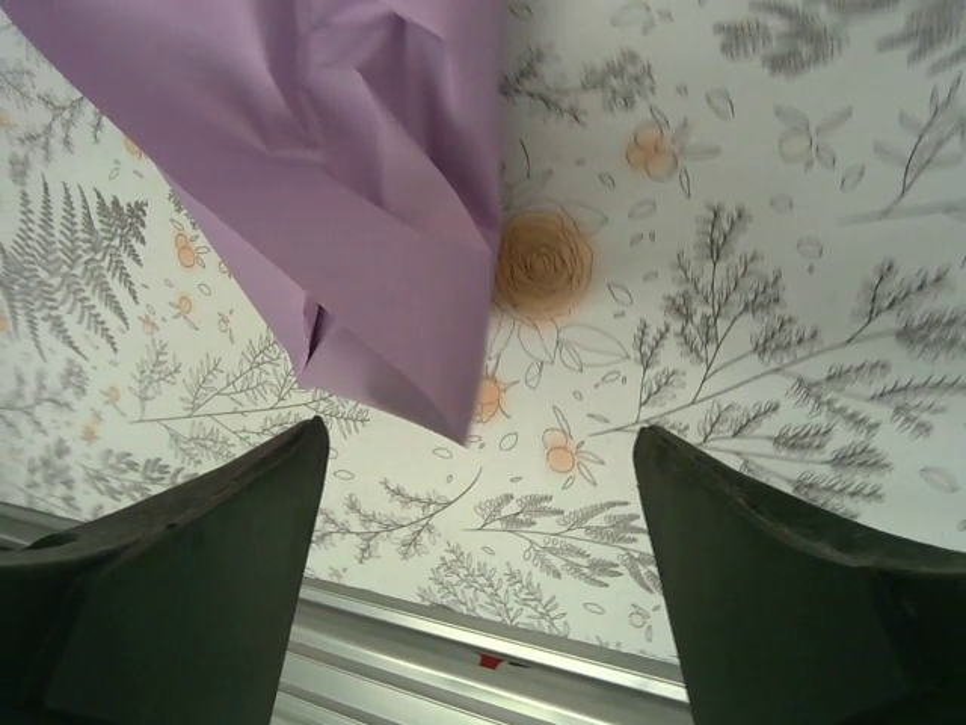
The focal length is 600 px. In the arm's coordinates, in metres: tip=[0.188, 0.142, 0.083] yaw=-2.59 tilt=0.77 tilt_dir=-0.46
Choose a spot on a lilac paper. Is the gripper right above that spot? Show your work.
Lilac paper: pixel (323, 132)
Spot straight below the gripper: (573, 372)
Error right in the image ≈ -0.064 m
Error up in the image ≈ 0.078 m
Image right, in the arm's axes = (cos(yaw), sin(yaw)) = (cos(-2.59), sin(-2.59)) = (-0.852, -0.524)
Image up, in the arm's axes = (-sin(yaw), cos(yaw)) = (0.524, -0.852)
Move = error right * image right + error up * image up = -0.064 * (-0.852, -0.524) + 0.078 * (0.524, -0.852) = (0.095, -0.033) m
New position = tip + move = (0.188, 0.142) + (0.095, -0.033) = (0.283, 0.109) m
Length of the move = sqrt(0.095^2 + (-0.033)^2) = 0.101 m
Lined up (within 0.02 m)? 0.101 >= 0.02, so no
